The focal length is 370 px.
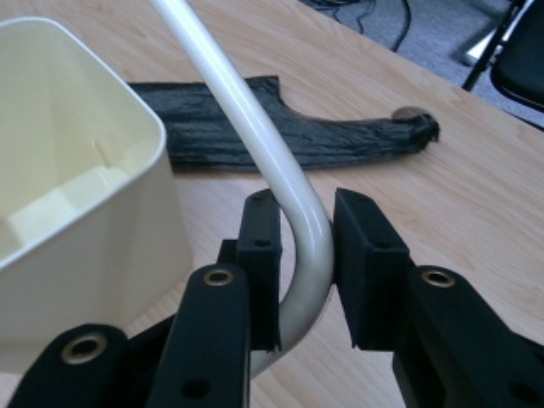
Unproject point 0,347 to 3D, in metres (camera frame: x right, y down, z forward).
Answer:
(-0.137, 0.073, 0.184)

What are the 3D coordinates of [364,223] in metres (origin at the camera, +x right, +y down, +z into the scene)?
(0.021, 0.004, 0.084)

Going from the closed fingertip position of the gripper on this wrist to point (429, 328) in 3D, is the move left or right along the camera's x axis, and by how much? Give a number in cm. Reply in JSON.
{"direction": "right", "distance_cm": 1.8}

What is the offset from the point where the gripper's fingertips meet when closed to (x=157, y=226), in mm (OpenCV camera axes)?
(-76, 7, 106)

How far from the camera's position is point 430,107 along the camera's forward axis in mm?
399

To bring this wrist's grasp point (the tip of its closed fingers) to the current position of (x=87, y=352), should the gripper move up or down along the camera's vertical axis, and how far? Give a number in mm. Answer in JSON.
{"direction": "down", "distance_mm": 18}

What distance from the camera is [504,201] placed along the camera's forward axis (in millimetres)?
337

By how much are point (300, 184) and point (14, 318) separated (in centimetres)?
16.8

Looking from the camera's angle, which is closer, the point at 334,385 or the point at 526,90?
the point at 334,385

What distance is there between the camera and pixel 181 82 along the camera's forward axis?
38.9 cm

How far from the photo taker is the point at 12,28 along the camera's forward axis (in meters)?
0.236

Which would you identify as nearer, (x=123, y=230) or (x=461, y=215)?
(x=123, y=230)

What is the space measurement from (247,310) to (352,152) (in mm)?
303

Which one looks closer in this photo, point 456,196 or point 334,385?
point 334,385

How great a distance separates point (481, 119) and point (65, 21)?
0.512 meters

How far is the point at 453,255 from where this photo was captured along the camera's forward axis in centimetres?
30.7

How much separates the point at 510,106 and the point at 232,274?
145.5cm

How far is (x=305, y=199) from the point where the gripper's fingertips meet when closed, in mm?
21

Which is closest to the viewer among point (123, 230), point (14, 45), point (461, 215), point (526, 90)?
point (123, 230)

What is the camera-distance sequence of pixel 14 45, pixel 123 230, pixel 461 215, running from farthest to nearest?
1. pixel 461 215
2. pixel 14 45
3. pixel 123 230

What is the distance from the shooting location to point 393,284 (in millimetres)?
76

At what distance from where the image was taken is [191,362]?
0.052 metres

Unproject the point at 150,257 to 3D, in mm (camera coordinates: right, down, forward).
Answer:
(-77, 34, 233)

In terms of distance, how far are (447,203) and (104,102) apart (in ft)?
0.973

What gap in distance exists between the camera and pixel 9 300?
167 millimetres

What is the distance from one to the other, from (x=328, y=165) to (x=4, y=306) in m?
0.262

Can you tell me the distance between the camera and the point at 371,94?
40.7 cm
